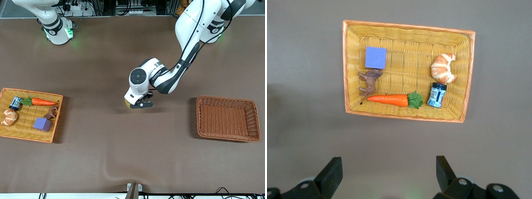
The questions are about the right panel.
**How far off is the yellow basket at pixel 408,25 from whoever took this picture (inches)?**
I'd estimate 18.1in.

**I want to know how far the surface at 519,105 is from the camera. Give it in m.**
0.575m, roughly.

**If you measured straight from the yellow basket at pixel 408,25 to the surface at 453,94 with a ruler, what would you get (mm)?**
roughly 274mm

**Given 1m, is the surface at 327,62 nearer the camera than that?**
Yes

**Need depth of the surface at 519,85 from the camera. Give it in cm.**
Estimated at 56.1cm.

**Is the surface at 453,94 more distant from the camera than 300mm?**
Yes

